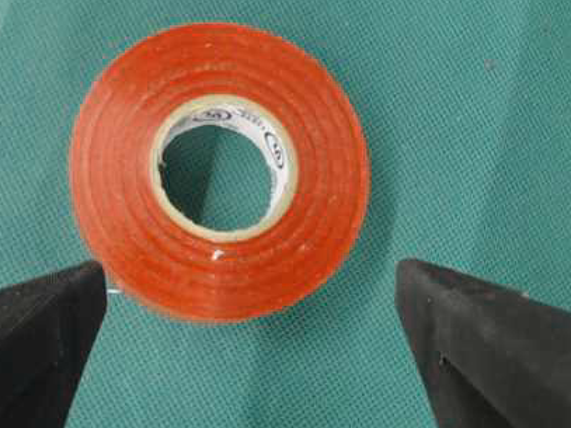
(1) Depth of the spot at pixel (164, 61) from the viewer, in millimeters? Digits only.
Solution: 224
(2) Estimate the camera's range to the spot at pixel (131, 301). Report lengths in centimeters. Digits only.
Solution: 22.9
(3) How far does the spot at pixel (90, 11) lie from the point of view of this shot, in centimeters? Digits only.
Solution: 24.2
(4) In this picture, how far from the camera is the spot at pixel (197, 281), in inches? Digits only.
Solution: 8.5
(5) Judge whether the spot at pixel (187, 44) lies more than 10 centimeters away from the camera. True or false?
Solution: True.
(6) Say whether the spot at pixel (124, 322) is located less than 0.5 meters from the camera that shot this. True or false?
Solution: True.
